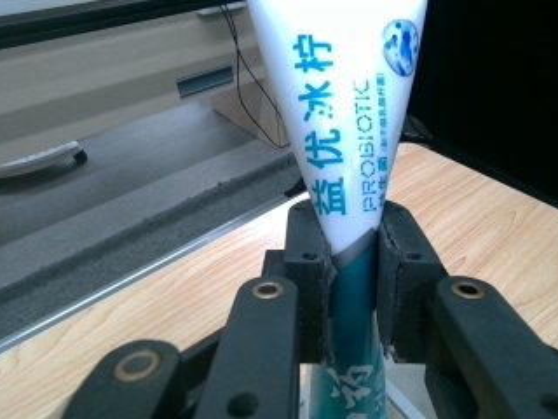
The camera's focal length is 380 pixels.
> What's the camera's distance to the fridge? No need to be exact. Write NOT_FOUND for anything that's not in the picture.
NOT_FOUND
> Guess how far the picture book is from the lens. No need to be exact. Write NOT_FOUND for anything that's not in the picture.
NOT_FOUND
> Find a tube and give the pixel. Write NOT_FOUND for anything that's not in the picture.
339,123
